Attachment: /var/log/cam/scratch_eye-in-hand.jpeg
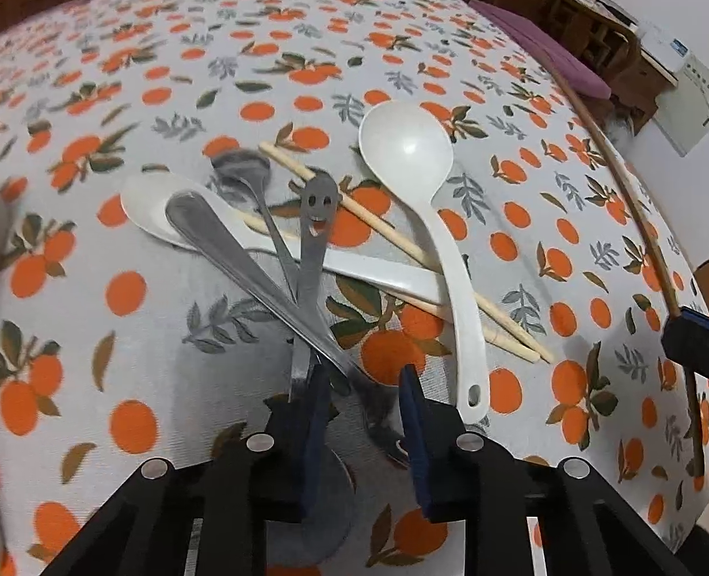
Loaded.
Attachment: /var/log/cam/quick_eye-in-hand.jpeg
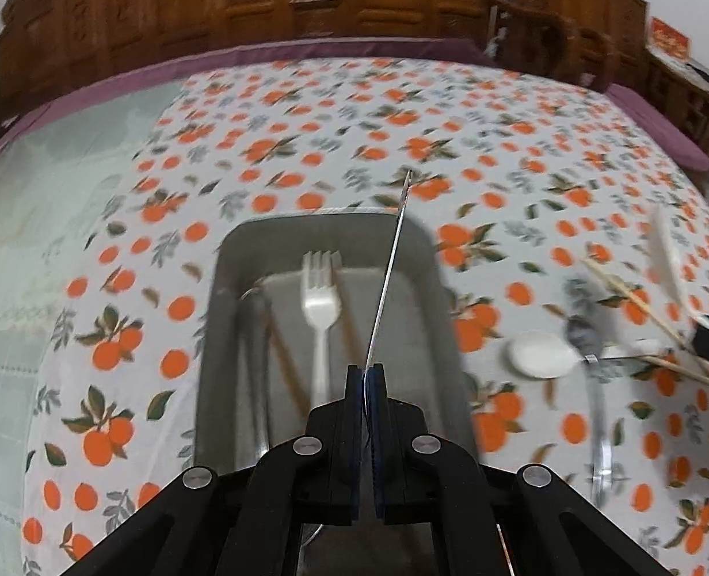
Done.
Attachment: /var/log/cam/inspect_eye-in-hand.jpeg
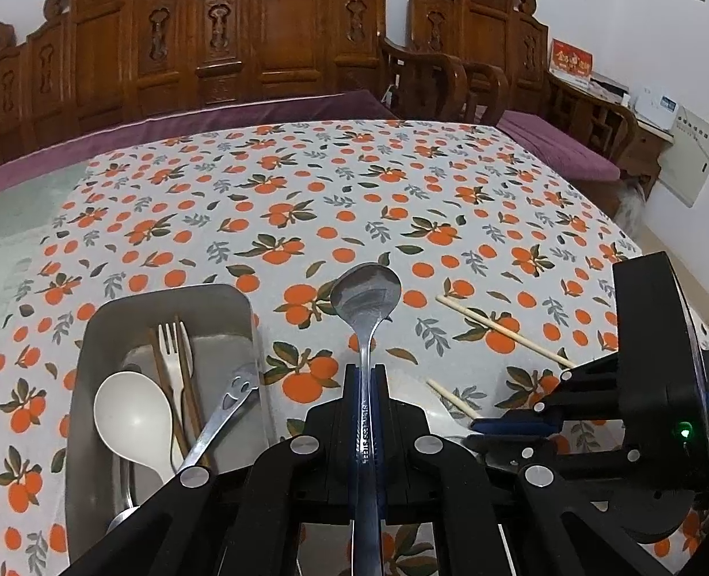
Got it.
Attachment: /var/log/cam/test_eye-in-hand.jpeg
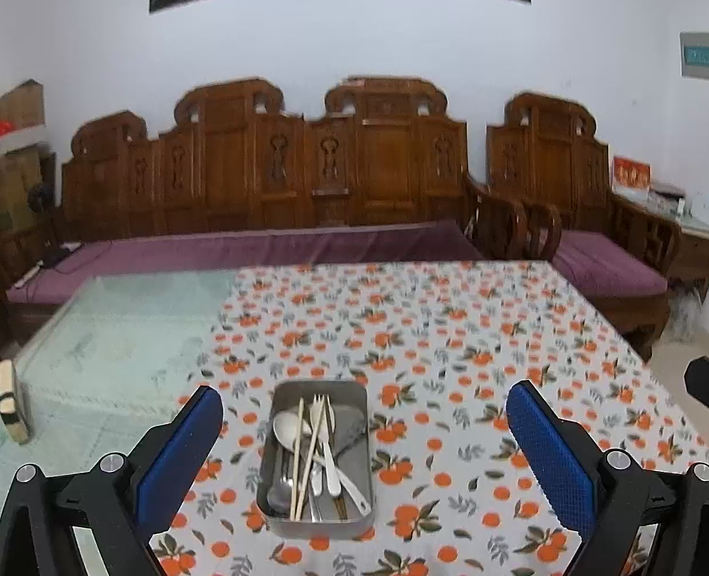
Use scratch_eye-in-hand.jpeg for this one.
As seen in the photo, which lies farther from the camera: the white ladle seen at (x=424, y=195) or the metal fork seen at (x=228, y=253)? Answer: the white ladle
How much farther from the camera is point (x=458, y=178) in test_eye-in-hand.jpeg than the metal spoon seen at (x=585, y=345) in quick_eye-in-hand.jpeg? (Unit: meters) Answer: 1.230 m
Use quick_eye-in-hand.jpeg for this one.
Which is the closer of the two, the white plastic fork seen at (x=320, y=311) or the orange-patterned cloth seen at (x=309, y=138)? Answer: the white plastic fork
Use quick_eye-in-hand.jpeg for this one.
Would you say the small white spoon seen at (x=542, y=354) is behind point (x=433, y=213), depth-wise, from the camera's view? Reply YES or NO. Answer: NO
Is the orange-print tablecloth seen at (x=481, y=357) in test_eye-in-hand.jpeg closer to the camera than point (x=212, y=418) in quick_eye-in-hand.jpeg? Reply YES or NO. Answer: NO
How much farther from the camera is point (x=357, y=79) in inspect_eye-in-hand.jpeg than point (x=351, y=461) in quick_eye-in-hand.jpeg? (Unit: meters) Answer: 1.049 m
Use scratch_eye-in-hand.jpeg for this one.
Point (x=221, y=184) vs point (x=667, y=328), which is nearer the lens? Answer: point (x=667, y=328)
